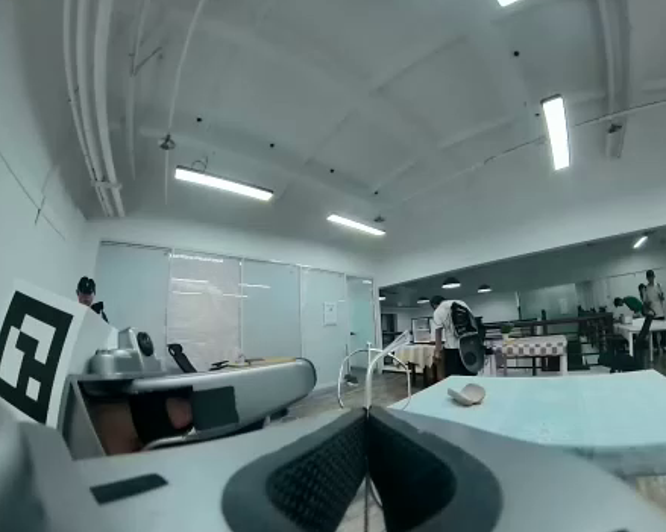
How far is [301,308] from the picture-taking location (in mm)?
4100

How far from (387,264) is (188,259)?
4.032 meters

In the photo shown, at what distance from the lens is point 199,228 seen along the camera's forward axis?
3.439 metres

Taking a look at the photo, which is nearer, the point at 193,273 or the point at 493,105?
the point at 493,105

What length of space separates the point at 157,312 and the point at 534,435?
3.820m

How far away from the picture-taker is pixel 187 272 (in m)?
3.161

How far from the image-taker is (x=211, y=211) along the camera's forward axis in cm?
361.0

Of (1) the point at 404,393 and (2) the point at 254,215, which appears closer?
(1) the point at 404,393

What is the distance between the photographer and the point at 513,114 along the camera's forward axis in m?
2.169

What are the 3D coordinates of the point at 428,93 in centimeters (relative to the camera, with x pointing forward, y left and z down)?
(221.5, -101.3, -203.2)

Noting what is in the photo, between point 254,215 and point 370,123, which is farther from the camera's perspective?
point 254,215

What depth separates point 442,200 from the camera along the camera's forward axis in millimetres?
4327

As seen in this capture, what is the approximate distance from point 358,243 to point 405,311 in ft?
8.283

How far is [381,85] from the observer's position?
2.214 m

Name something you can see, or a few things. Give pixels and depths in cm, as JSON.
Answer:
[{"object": "small beige case", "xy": [468, 396], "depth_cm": 76.6}]

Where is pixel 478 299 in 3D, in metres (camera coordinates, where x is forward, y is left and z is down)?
(5.878, -4.296, 0.909)

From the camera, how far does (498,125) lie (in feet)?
7.870

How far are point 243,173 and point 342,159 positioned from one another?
1.540m
